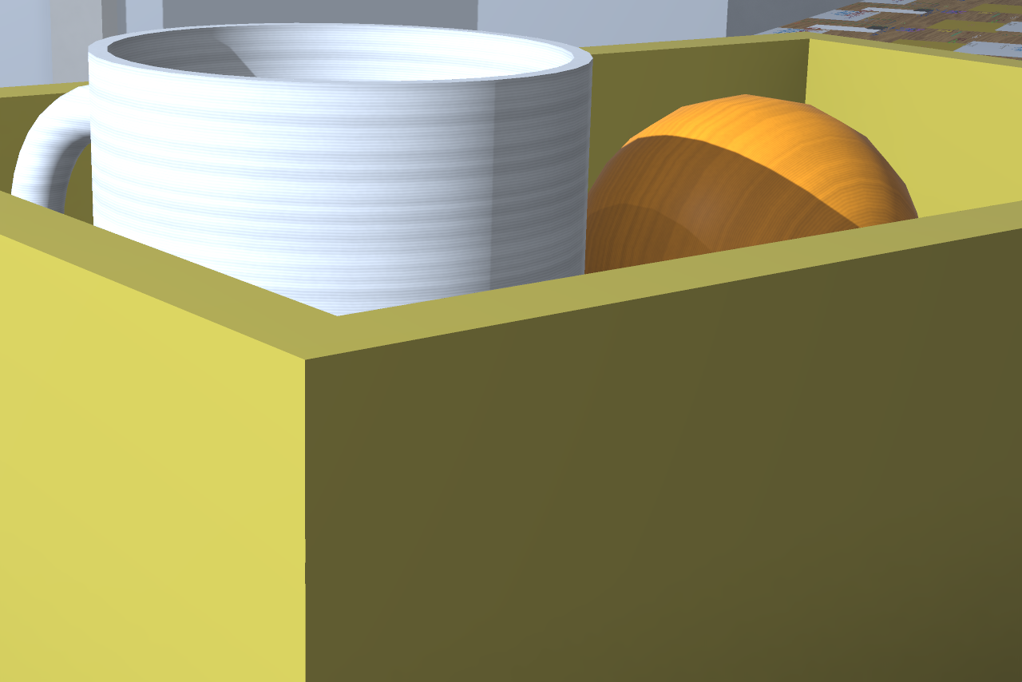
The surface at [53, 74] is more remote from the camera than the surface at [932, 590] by 335 cm.
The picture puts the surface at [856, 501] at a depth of 26 cm.
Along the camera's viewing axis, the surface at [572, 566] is 23 cm out.
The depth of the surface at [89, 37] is 358 cm.
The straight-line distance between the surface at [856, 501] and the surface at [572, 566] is 5 cm.
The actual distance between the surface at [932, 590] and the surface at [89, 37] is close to 346 cm.
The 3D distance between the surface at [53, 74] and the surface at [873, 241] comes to 353 cm.
